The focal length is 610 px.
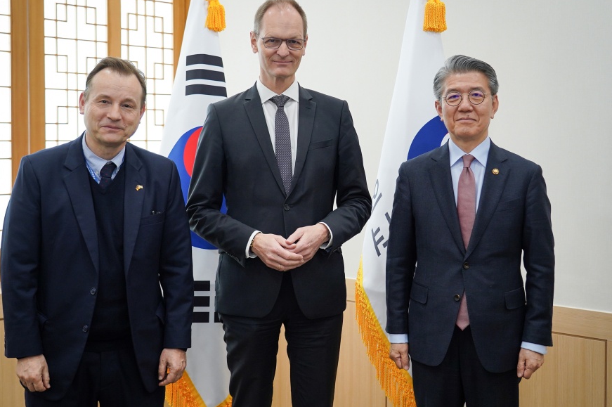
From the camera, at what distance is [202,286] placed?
9.08ft

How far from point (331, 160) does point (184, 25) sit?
8.16 feet

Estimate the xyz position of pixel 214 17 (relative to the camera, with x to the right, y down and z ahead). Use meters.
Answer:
(-0.42, -0.86, 2.81)

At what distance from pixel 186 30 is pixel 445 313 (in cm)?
184

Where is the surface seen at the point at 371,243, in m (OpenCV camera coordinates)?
(0.28, 0.17, 2.60)

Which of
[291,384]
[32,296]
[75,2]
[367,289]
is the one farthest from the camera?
[75,2]

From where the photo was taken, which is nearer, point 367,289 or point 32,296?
point 32,296

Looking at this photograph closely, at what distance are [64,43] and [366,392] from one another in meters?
2.62

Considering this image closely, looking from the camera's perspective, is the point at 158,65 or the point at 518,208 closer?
the point at 518,208

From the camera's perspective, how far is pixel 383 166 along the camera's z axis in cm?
264

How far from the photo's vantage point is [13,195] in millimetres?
1733

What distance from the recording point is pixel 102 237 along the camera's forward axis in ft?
5.83

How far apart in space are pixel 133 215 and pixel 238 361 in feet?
1.88

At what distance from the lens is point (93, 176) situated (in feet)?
6.00

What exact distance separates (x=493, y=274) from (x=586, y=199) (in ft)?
3.67

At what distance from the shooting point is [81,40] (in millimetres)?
3558

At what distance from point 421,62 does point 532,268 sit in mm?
1136

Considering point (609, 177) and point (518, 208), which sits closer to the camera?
point (518, 208)

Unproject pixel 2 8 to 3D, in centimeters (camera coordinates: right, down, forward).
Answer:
(-162, -104, 323)

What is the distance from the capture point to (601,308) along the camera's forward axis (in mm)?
2674

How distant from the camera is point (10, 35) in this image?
10.7 ft

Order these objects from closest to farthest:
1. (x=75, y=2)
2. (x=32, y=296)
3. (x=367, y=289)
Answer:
(x=32, y=296), (x=367, y=289), (x=75, y=2)

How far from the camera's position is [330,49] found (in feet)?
11.6
